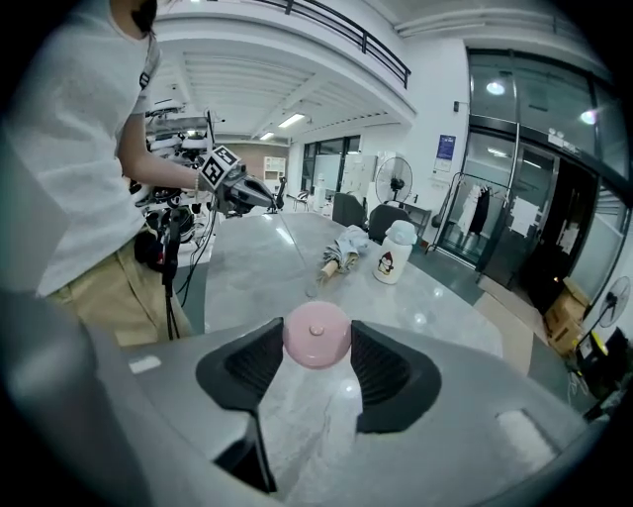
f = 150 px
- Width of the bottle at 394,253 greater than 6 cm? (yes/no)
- yes
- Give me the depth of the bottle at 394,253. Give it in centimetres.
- approx. 37 cm
